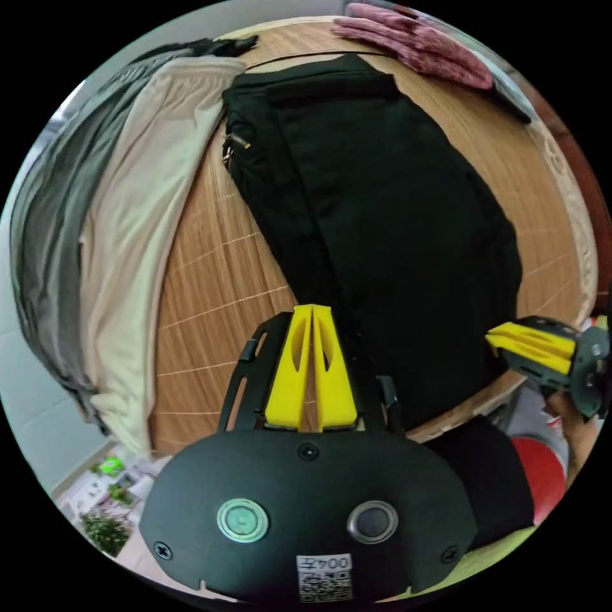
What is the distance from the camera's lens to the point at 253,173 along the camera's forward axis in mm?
138

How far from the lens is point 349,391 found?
0.229ft

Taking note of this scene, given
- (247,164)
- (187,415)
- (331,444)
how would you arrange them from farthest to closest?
(187,415) > (247,164) > (331,444)

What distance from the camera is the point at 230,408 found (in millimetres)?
63

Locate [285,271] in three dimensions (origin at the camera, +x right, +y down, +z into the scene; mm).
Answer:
(-21, -37, 162)

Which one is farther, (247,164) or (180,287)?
(180,287)

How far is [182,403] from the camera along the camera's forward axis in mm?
198

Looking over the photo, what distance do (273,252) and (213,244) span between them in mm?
75

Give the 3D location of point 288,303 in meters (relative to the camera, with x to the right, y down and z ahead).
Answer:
(-0.019, -0.008, 0.176)

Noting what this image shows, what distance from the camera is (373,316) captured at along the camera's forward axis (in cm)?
15.8

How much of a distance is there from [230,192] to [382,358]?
242 mm

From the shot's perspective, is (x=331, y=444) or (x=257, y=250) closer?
(x=331, y=444)

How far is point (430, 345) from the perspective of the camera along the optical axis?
0.155 metres

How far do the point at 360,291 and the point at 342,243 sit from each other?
0.045 meters

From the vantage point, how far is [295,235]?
0.498 ft

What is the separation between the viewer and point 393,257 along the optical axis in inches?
5.85

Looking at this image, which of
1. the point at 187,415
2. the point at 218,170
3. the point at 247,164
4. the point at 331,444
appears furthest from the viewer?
the point at 187,415

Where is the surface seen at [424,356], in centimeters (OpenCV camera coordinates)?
(11.8, 4.6, 15.7)

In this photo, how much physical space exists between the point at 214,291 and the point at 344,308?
0.137 metres

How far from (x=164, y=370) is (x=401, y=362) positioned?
0.297 metres

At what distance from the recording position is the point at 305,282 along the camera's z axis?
16.0 cm

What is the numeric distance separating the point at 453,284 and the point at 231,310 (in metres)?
0.232
